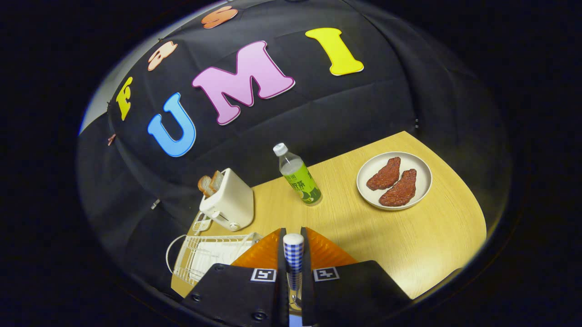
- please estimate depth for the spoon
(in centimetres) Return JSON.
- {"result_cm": 8.1}
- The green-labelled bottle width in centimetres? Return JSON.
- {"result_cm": 5.5}
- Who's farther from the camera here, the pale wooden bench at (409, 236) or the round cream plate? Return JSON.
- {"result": "round cream plate"}
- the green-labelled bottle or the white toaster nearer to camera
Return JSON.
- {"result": "green-labelled bottle"}
